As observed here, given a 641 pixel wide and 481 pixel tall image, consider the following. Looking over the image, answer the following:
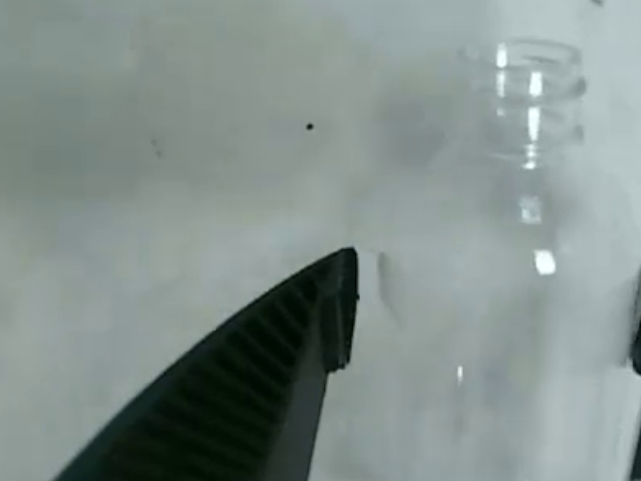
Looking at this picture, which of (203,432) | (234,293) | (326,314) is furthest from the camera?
(234,293)

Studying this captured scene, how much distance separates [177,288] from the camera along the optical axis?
6.10 inches

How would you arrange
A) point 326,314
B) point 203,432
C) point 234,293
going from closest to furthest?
point 203,432 < point 326,314 < point 234,293

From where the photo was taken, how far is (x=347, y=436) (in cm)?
16.3

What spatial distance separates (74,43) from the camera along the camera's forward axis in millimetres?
139

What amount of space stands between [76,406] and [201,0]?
3.56 inches

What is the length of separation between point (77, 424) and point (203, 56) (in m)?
0.085

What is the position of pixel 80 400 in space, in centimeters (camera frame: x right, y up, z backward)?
(-5.0, -3.4, -16.7)

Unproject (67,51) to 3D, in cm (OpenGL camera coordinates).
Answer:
(-4.5, 3.4, -14.0)

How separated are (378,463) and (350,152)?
2.77 inches

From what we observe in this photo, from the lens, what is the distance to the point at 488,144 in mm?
136

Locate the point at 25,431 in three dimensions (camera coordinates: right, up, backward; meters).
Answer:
(-0.063, -0.041, -0.171)

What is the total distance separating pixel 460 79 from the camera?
0.431ft

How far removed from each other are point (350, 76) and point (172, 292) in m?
0.058

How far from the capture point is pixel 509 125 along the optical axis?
134 mm

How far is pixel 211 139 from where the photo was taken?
142 millimetres

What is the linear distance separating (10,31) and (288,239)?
0.062 meters

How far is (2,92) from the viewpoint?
14.4 centimetres

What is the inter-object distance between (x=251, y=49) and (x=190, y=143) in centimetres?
2.2

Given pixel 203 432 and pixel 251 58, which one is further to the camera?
pixel 251 58

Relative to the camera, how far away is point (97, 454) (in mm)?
93
